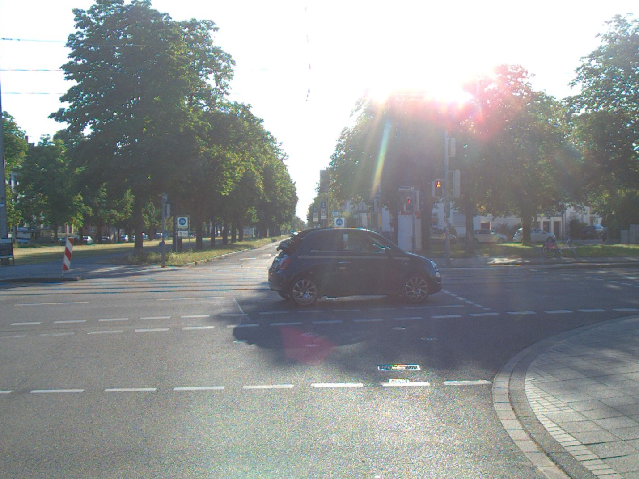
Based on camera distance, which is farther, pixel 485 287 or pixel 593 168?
pixel 593 168

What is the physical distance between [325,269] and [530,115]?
25827 mm

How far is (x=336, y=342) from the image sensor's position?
1006 centimetres

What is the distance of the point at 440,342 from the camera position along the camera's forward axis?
32.5 feet

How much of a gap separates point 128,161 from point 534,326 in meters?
28.0

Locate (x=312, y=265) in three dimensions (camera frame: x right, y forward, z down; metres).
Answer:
(-0.13, 13.94, 0.47)

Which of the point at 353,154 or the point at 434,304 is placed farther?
the point at 353,154

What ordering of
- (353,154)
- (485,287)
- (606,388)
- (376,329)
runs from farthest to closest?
1. (353,154)
2. (485,287)
3. (376,329)
4. (606,388)

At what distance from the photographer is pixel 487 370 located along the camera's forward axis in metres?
7.99

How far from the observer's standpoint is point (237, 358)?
9074 mm

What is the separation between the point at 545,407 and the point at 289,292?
810cm

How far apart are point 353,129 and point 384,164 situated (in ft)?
24.2

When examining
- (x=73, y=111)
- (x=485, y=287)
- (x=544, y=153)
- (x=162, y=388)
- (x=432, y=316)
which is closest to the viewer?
(x=162, y=388)

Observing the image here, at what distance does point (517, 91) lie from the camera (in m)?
34.2

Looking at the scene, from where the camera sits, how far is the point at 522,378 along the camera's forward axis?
755cm

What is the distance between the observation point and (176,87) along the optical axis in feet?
124

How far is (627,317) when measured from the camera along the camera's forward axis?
12.0 meters

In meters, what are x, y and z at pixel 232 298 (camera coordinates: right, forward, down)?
(-1.90, 15.91, 1.23)

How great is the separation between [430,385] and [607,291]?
33.0 ft

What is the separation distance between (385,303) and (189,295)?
4757mm

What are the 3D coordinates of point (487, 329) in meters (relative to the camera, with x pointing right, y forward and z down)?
(2.58, 10.98, 1.32)

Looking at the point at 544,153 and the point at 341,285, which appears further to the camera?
the point at 544,153

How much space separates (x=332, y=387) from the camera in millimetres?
7156
